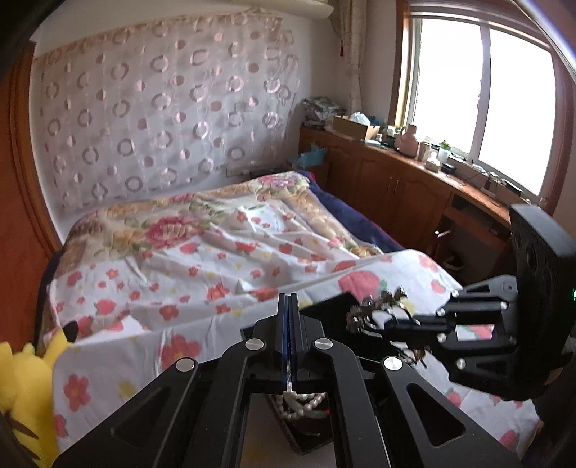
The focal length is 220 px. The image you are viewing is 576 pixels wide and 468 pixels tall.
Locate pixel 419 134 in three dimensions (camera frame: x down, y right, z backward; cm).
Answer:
(-83.2, 99.2, -130.2)

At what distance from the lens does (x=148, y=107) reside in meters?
1.18

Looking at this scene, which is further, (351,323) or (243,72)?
(243,72)

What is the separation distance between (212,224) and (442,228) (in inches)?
50.62

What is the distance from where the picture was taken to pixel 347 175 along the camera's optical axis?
1.66 metres

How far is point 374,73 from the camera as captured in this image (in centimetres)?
143.6

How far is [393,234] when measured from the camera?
1.43 m

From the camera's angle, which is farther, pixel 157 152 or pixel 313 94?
pixel 313 94

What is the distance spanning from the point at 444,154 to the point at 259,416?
172.2 centimetres

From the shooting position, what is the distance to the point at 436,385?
187 millimetres

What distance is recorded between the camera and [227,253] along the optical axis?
75.7cm

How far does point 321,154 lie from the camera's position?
1.74m

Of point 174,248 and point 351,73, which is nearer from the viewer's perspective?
point 174,248

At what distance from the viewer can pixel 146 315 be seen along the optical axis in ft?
1.46

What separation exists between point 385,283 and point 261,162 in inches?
73.31

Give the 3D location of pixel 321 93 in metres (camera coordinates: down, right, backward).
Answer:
(-1.514, 0.333, -1.817)

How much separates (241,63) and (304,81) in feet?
2.08
